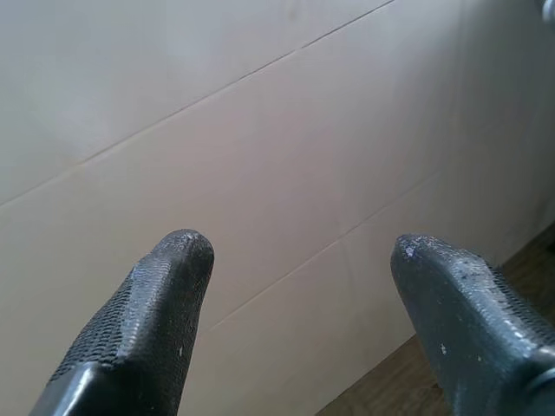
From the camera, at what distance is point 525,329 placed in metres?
0.056

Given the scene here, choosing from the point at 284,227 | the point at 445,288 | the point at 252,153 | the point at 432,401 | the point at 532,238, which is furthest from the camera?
the point at 532,238

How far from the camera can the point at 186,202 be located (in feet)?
1.007

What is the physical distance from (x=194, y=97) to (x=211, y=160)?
5.6 cm

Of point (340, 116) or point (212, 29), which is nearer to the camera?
point (212, 29)

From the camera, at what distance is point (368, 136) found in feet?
1.281

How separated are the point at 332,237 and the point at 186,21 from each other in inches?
11.91

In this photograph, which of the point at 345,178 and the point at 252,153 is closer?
the point at 252,153

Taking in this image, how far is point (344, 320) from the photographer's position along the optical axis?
59.8cm

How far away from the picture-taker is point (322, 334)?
1.908 feet

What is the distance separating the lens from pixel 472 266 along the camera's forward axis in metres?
0.071

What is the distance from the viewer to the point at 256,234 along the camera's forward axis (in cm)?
37.6

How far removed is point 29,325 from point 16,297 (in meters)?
0.032

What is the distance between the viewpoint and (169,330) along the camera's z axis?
0.216 ft

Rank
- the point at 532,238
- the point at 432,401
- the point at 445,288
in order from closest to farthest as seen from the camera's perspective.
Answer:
the point at 445,288
the point at 432,401
the point at 532,238

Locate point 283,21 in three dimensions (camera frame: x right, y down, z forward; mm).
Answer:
(2, -142, 268)

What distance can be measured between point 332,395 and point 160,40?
0.781 metres

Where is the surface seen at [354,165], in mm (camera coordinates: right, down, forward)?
(84, -49, 403)

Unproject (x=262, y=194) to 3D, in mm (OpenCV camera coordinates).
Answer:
(-17, -13, 350)

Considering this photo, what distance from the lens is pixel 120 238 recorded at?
0.290 metres

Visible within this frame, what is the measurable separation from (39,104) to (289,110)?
0.610 ft

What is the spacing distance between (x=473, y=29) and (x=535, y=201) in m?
0.609

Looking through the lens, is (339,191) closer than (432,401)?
Yes
